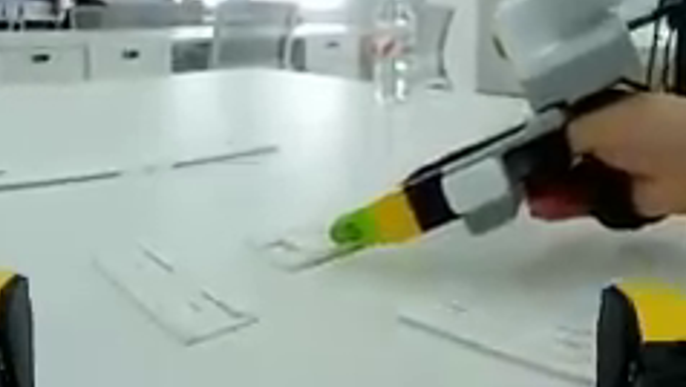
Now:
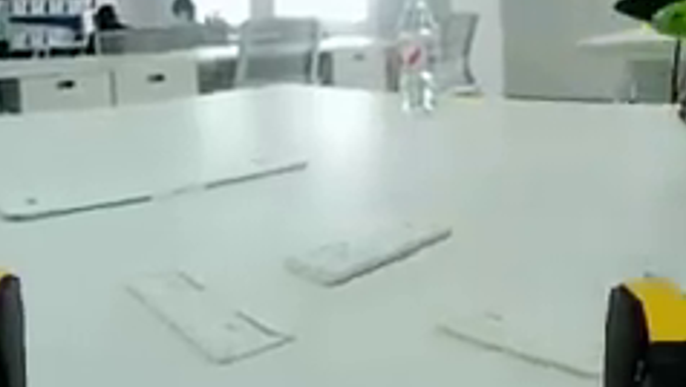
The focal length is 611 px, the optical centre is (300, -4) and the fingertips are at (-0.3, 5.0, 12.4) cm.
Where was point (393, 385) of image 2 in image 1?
[356, 371]
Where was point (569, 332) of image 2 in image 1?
[529, 326]
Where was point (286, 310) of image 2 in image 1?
[254, 293]
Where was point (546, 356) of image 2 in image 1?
[508, 349]
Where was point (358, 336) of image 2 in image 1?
[325, 322]
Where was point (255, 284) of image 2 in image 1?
[223, 266]
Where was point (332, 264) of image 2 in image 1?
[302, 249]
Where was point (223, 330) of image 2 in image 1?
[190, 311]
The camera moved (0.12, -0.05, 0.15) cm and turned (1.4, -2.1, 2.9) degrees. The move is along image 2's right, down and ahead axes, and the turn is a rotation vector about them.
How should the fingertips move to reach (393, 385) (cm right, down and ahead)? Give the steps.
Match in image 1: (356, 371)
Lens distortion: too large to triangulate
Estimated depth ≈ 20.0 cm
Right of the camera ≈ 3.6 cm
Down from the camera ≈ 15.0 cm
From the fingertips = (right, down, depth) - fingertips = (3.6, 15.0, 20.0) - (-0.3, 5.0, 12.4) = (3.9, 10.0, 7.6) cm
Between the fingers? no
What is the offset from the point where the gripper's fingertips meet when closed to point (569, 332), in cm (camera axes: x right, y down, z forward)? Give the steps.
Match in image 1: (529, 326)
Lens distortion: too large to triangulate
Estimated depth ≈ 22.0 cm
Right of the camera ≈ 11.8 cm
Down from the camera ≈ 14.7 cm
From the fingertips = (right, down, depth) - fingertips = (11.8, 14.7, 22.0) - (-0.3, 5.0, 12.4) = (12.1, 9.7, 9.6) cm
Between the fingers? no
